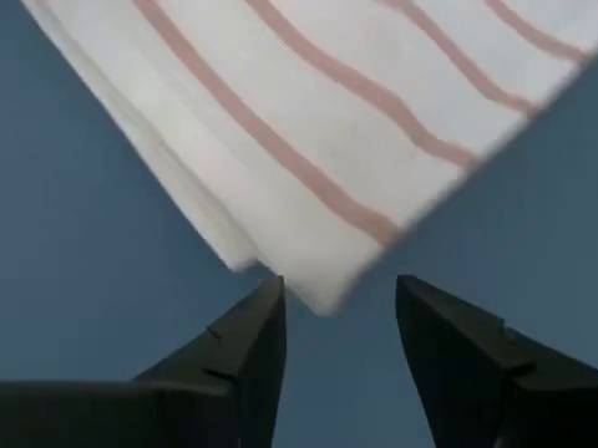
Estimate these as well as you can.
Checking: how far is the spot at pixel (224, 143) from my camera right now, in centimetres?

Close to 14.1 centimetres.

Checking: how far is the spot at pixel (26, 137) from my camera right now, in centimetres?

Close to 14.3 centimetres.

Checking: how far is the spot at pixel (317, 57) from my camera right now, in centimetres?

Close to 14.5 centimetres.

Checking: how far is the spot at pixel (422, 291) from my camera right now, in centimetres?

Close to 9.0 centimetres.

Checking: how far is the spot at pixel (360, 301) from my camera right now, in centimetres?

Close to 16.7 centimetres.

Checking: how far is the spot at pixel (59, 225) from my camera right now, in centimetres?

Close to 14.7 centimetres.

